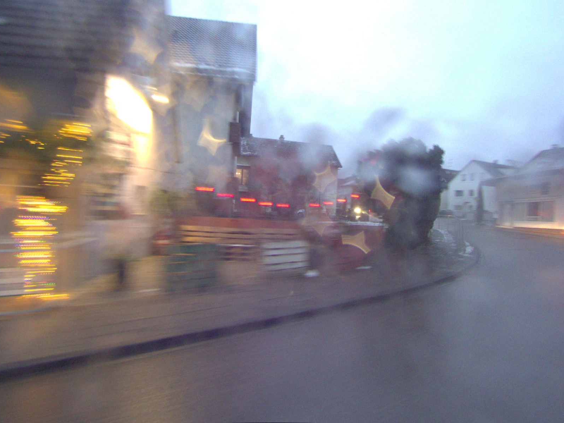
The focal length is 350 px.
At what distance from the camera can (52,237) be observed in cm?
500

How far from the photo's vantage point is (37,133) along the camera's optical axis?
5158 mm

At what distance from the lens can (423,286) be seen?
780 centimetres

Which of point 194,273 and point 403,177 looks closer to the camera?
point 194,273

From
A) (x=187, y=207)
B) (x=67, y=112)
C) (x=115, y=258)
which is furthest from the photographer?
(x=187, y=207)

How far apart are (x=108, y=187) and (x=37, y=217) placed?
1.93 meters

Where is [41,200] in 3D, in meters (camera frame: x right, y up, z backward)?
(-3.63, 0.17, -5.17)

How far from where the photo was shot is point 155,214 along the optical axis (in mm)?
10508

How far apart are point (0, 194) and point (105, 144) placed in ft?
7.66

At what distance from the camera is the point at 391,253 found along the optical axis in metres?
11.2

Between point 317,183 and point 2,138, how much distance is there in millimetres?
12126

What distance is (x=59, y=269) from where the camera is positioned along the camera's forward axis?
17.7 ft

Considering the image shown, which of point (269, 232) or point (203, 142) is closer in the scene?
point (269, 232)

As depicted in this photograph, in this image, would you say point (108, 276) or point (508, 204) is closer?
point (108, 276)

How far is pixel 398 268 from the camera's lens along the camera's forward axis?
30.6 feet

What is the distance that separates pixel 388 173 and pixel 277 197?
6129 millimetres

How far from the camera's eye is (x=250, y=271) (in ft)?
26.8

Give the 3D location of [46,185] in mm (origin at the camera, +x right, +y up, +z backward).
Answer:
(-3641, 386, -5279)

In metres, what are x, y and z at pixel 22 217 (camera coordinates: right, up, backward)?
(-3.85, -0.08, -5.05)

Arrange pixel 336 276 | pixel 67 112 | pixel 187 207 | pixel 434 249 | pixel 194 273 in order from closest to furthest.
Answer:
1. pixel 67 112
2. pixel 194 273
3. pixel 336 276
4. pixel 187 207
5. pixel 434 249

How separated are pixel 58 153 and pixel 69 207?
120cm

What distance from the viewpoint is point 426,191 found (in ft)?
36.4

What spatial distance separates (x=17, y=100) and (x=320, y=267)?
7004mm
